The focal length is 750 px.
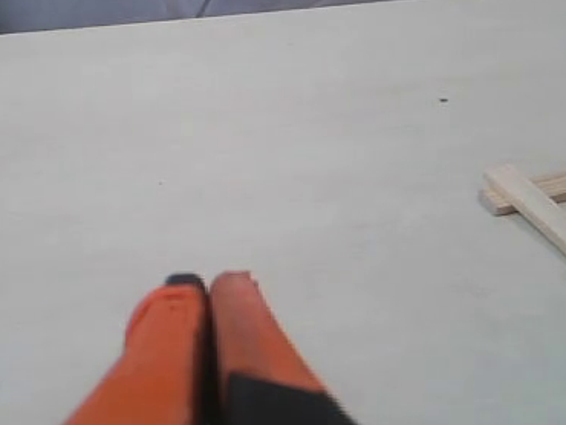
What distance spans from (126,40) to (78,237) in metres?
0.27

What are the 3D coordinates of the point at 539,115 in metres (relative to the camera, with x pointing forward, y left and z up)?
(0.545, -0.177, 0.069)

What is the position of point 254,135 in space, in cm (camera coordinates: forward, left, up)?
(51.2, 1.9, 5.2)

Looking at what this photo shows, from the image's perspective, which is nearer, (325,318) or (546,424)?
(546,424)

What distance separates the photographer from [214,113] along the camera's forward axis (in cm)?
53.6

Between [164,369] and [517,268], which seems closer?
[164,369]

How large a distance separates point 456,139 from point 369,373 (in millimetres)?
216

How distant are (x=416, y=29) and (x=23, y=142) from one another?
355 mm

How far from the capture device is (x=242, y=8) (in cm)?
82.8

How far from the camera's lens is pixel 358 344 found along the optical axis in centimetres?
36.6

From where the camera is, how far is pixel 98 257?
0.41 meters

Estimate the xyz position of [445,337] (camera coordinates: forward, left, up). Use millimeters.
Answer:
(372, -75, -57)

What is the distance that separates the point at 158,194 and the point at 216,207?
38mm

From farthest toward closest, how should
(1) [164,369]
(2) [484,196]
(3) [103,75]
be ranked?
(3) [103,75]
(2) [484,196]
(1) [164,369]

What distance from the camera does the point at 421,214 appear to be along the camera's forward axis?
0.45m

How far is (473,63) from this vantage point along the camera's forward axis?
61.1 cm

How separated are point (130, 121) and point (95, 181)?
0.245 ft

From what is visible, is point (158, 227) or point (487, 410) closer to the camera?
point (487, 410)

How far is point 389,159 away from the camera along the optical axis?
0.49 m

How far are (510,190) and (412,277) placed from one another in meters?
0.09

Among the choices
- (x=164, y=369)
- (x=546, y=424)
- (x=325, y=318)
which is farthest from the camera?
(x=325, y=318)

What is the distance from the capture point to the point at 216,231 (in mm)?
428

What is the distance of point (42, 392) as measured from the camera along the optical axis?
33.6 cm
